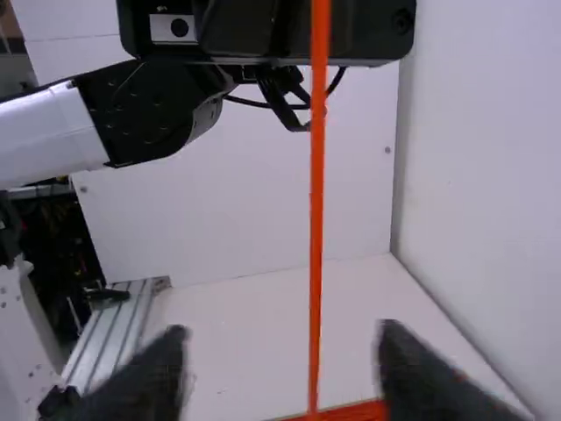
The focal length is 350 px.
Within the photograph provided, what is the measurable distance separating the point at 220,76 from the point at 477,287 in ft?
2.182

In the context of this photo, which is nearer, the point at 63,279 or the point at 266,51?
the point at 266,51

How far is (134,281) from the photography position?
0.896 meters

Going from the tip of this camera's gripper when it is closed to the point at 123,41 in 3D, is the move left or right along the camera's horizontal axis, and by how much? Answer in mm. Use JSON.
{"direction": "left", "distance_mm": 55}

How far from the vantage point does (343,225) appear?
93.8 cm

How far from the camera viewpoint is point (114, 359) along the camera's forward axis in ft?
2.162

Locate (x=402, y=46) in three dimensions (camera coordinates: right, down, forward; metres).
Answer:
(0.041, -0.056, 0.115)

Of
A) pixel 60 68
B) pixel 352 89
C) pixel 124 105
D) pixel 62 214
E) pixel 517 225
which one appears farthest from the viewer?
pixel 62 214

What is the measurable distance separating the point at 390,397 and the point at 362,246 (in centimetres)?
91.0

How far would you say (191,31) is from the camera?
0.118m

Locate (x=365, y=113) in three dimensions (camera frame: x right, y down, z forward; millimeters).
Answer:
(203, -243, 826)

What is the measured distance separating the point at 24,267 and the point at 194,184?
25.13 inches

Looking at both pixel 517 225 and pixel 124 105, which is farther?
pixel 517 225

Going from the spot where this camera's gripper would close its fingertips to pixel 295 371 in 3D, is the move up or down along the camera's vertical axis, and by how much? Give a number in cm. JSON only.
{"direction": "down", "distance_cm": 26.2}

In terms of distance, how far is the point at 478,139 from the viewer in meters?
0.622

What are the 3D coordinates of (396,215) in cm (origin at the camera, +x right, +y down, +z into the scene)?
(32.0, 0.2, 95.5)

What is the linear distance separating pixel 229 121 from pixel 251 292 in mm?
424

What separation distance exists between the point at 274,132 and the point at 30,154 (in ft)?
2.038

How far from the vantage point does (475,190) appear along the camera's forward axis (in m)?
0.646

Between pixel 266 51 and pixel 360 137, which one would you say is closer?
pixel 266 51

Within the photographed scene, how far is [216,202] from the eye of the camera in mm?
849

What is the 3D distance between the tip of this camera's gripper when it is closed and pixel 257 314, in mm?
736

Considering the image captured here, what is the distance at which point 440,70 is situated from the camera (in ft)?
2.303

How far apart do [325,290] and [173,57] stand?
79.3 cm

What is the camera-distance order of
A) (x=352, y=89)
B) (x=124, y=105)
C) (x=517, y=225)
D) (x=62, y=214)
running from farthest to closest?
(x=62, y=214)
(x=352, y=89)
(x=517, y=225)
(x=124, y=105)

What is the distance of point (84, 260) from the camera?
1.712 meters

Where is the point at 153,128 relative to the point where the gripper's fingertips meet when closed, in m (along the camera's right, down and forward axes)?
(-0.075, -0.085, 0.104)
